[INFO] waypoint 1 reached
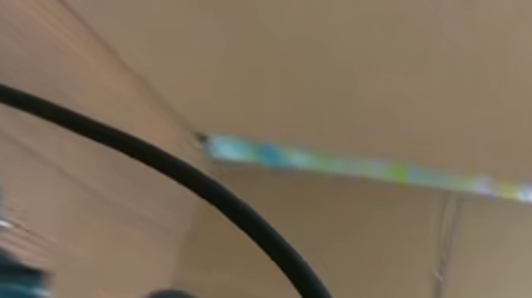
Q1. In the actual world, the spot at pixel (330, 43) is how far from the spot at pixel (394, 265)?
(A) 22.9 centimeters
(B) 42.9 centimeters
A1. B

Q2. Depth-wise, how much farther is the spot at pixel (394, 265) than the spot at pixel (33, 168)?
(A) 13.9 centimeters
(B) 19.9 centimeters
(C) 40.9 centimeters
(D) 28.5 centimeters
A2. B

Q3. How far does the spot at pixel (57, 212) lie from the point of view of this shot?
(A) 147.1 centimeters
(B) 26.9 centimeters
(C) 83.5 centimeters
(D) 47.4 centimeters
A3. C

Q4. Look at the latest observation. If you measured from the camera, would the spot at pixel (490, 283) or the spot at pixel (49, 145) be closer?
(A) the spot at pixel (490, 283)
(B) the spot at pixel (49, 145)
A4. B

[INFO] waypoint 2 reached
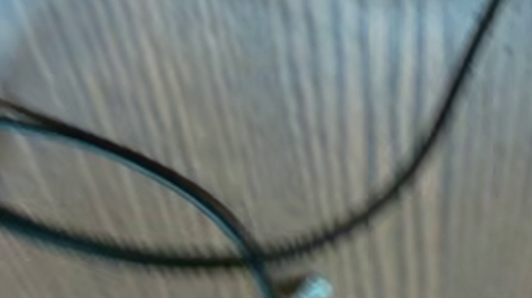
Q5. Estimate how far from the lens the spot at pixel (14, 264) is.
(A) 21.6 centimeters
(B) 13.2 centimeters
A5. A

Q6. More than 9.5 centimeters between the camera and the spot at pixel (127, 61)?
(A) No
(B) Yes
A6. B

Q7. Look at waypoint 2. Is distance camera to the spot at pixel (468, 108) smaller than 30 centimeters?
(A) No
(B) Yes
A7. B

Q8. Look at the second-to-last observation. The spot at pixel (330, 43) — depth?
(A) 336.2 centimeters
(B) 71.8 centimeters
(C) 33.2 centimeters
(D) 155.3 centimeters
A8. B

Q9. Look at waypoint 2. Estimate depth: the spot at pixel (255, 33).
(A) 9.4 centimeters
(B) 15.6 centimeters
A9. B

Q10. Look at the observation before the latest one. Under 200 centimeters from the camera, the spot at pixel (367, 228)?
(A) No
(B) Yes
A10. B

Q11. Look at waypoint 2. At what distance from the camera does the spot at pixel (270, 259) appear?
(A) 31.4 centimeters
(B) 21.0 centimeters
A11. B

